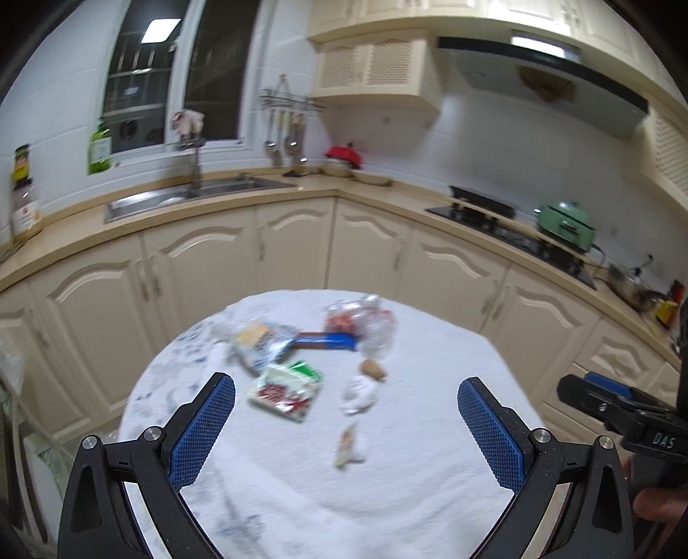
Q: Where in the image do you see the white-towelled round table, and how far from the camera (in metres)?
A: [430, 430], 0.302 meters
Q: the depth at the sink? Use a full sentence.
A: The camera sees the sink at a depth of 0.852 meters.
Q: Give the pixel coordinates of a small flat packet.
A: [348, 445]
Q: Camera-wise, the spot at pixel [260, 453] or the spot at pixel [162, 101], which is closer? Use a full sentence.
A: For the spot at pixel [260, 453] versus the spot at pixel [162, 101], closer to the camera is the spot at pixel [260, 453].
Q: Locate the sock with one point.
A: I can't find the sock in this picture.
